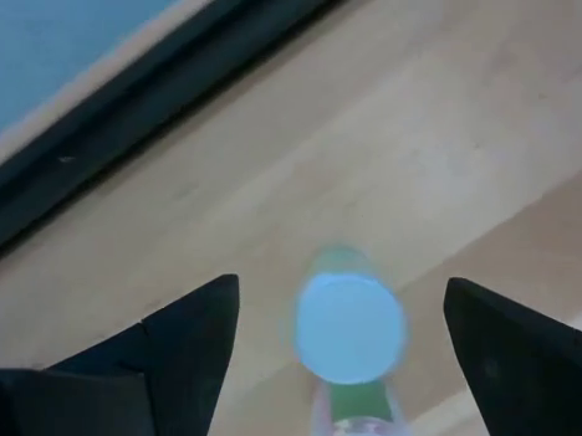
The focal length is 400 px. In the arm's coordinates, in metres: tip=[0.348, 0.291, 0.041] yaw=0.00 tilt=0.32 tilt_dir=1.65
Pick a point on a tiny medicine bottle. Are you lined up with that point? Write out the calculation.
Tiny medicine bottle: at (350, 334)
Where the gripper would land: (344, 297)
Offset right in the image ~ 0.000 m
Offset up in the image ~ -0.005 m
Image right, in the arm's axes = (cos(yaw), sin(yaw)) = (cos(0.00), sin(0.00)) = (1.000, 0.000)
Image up, in the arm's axes = (-sin(yaw), cos(yaw)) = (0.000, 1.000)
Move = offset right * image right + offset up * image up = 0.000 * (1.000, 0.000) + (-0.005) * (0.000, 1.000) = (0.000, -0.005) m
Goal = tip + move = (0.348, 0.291) + (0.000, -0.005) = (0.348, 0.286) m
Distance to move = sqrt(0.000**2 + (-0.005)**2) = 0.005 m
Lined up (within 0.02 m)? 0.005 < 0.02, so yes
